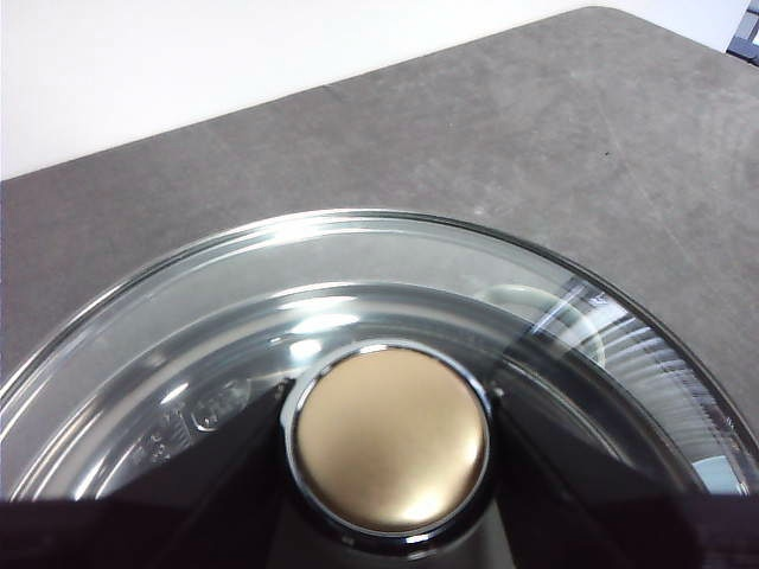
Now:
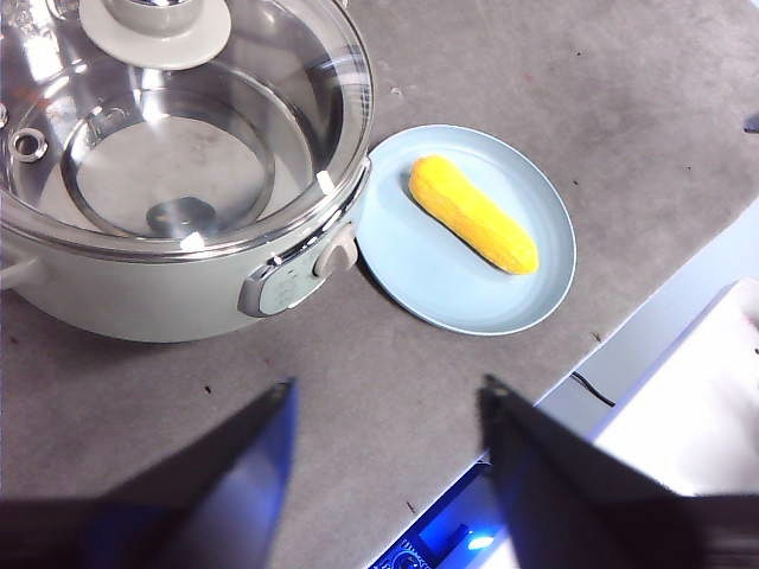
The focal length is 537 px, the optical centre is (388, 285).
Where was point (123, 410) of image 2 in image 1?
out of view
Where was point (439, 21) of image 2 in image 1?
[643, 283]
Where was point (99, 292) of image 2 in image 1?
out of view
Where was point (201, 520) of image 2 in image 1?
on the gripper
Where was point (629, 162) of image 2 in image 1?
out of view
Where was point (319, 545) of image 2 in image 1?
out of view
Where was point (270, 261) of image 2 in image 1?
out of view
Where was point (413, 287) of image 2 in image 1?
out of view
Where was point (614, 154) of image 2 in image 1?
out of view
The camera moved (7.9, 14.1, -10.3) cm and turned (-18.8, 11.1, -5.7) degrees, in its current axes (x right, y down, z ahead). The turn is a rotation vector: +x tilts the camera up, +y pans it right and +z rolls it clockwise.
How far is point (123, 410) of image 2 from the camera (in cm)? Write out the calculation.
In image 1: out of view, so can't triangulate
Estimated depth ~ 34.6 cm
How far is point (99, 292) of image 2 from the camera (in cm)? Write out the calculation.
In image 1: out of view, so can't triangulate
Estimated depth ~ 27.7 cm
